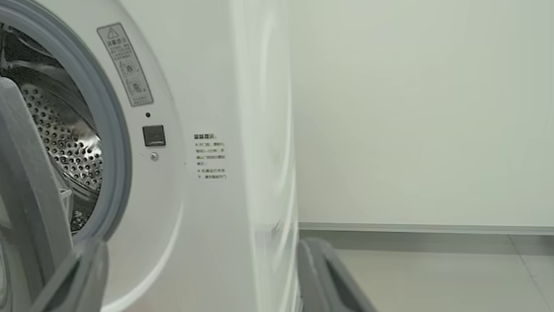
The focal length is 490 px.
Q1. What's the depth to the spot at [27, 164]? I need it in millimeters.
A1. 289 millimeters

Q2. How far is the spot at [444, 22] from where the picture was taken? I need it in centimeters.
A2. 104.2 centimeters

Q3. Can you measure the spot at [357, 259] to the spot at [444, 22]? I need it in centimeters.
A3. 53.4 centimeters

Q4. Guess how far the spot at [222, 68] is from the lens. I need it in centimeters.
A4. 45.7 centimeters

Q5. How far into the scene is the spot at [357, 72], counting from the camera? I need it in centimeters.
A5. 108.9 centimeters

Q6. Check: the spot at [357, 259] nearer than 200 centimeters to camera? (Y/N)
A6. Y

